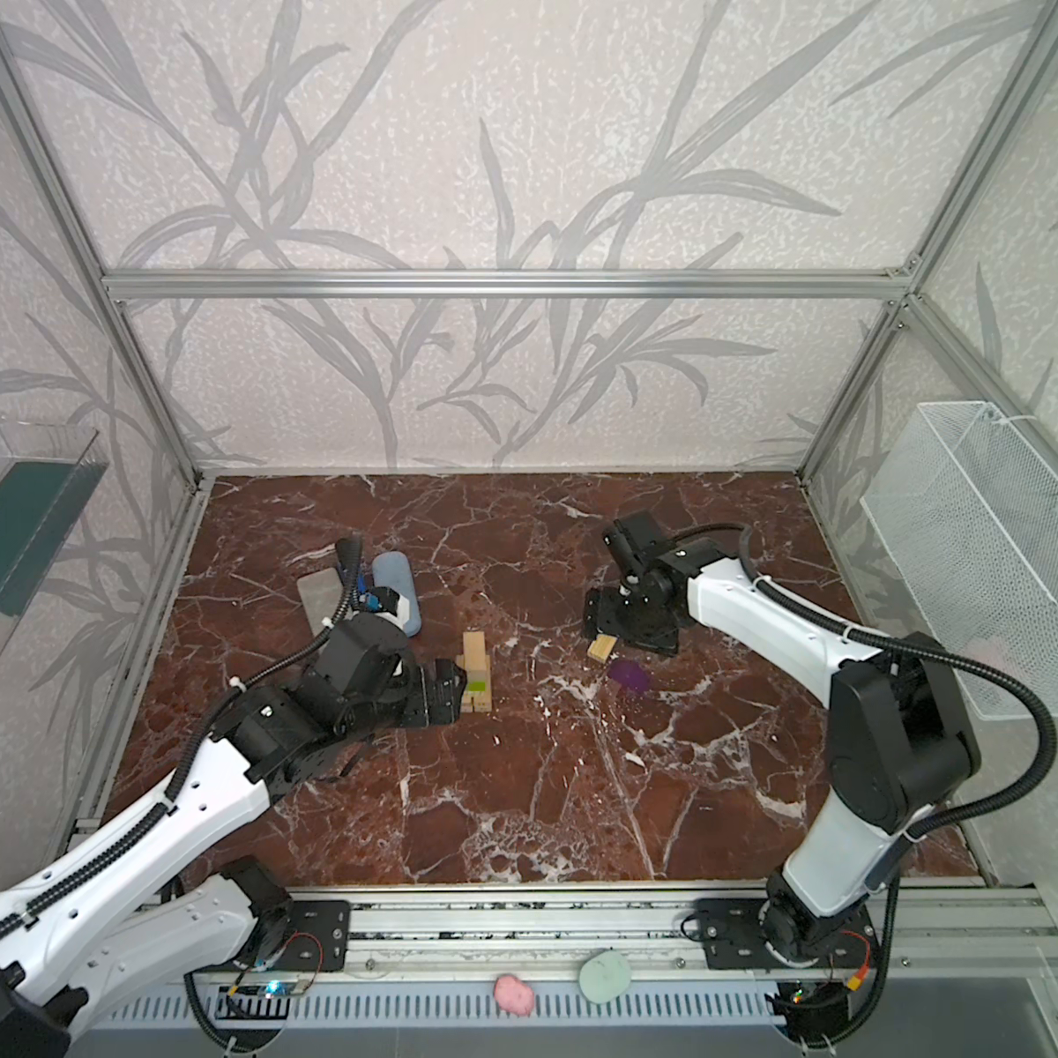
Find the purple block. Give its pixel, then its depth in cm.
(630, 674), 95.5 cm
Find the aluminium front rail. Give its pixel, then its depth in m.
(454, 929), 0.768 m
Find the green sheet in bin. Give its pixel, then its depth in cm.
(11, 547), 64.7 cm
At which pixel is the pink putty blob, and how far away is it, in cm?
(513, 994), 69.6 cm
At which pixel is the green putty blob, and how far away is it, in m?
(605, 977), 0.707 m
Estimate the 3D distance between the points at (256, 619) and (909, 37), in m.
1.153
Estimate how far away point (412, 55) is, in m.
0.768
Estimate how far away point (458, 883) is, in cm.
79.3
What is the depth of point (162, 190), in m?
0.881
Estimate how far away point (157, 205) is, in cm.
89.6
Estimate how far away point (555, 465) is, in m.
1.270
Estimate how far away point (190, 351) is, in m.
1.075
